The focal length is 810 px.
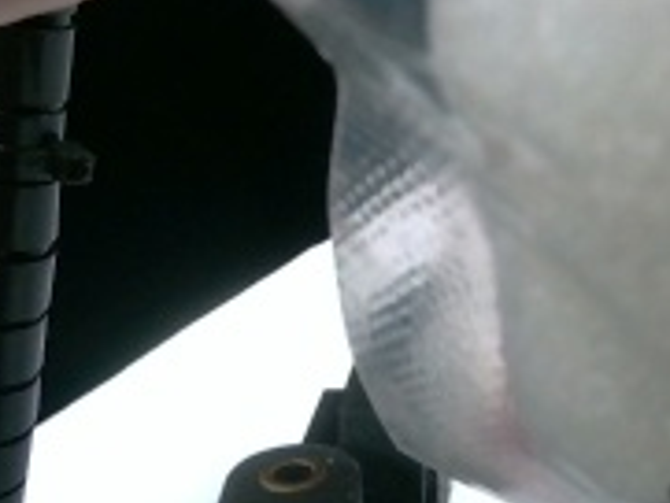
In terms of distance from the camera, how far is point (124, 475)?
0.372 metres

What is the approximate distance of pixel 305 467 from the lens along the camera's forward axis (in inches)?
3.30

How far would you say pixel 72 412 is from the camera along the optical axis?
42.6cm

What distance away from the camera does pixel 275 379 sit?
0.378 m

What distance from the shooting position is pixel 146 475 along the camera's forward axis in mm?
366

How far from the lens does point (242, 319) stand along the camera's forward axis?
426 millimetres

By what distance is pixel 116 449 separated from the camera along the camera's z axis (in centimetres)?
38.8
